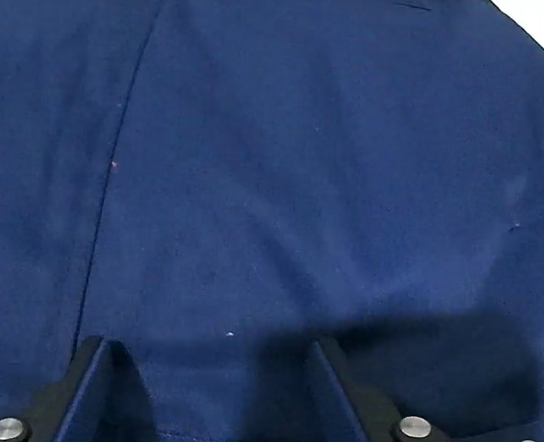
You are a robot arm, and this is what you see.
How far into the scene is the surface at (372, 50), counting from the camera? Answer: 0.181 m.
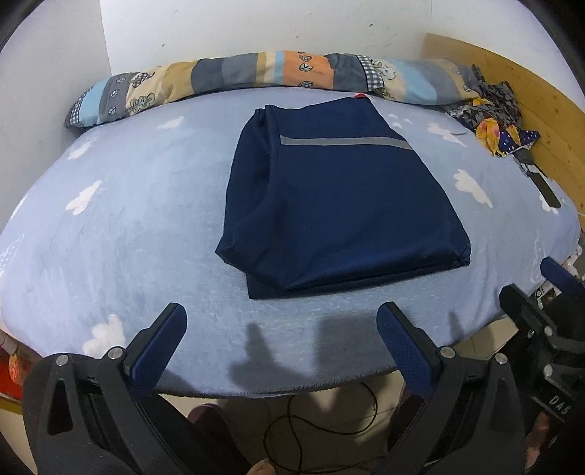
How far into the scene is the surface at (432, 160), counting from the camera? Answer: 0.322 m.
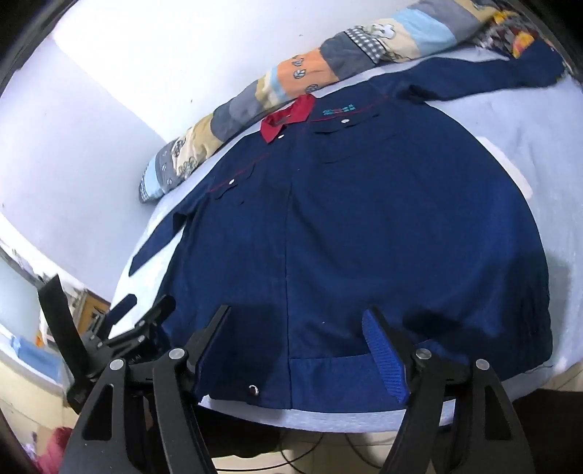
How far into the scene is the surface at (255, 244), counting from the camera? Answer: 0.293 m.
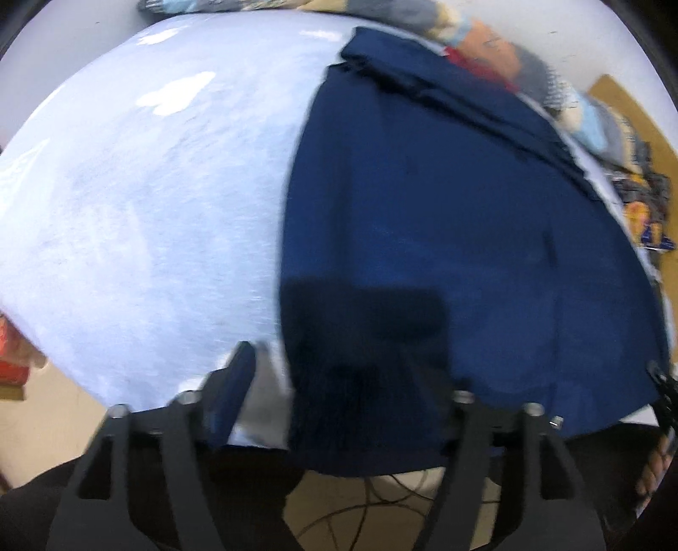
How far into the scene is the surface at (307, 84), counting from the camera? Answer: 0.209 m.
